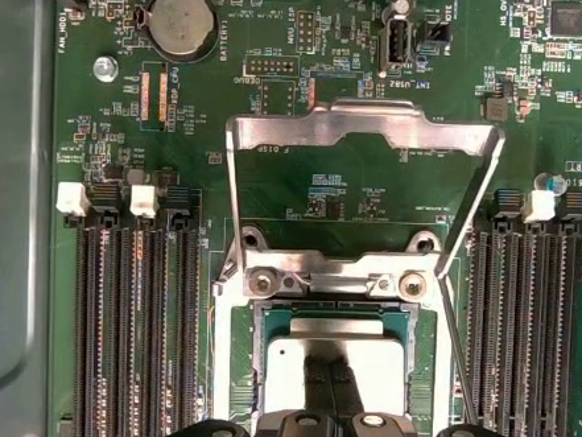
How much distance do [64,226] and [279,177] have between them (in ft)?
0.227

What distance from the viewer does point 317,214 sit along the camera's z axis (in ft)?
0.550

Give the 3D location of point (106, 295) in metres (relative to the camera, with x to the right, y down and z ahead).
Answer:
(-0.058, 0.024, 0.165)

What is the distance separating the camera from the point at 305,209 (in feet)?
0.550

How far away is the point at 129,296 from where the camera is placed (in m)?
0.166

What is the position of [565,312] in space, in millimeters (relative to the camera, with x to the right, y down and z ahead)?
(88, 30, 165)

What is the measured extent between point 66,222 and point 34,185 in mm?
18

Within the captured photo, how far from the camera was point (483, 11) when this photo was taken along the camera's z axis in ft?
0.541

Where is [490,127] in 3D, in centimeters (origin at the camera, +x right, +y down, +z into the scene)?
(4.4, -2.0, 11.3)

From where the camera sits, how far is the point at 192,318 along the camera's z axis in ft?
0.548

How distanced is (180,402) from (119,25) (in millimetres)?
121

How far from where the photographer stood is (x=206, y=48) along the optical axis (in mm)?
162

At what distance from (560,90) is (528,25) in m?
0.023

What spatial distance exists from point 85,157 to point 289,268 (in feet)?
0.242

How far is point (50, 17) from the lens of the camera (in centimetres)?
16.2

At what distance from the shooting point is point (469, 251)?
0.168 meters

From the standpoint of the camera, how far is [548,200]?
14.9 centimetres

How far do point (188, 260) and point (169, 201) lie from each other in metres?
0.022
